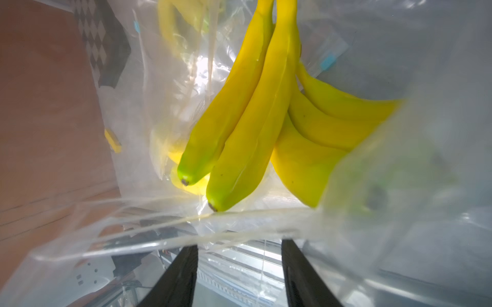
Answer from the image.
Question: How far forward along the approach axis does the banana near (238, 172) sit relative to the gripper's fingertips? Give it in inches.
Answer: approximately 1.1 inches

Question: need the TCP aimed at the banana near (238, 172), camera frame up or down?
Answer: up

Question: From the jaws, how far left or right is the banana near (238, 172)? Give it in inches.
Answer: 0.1 inches left

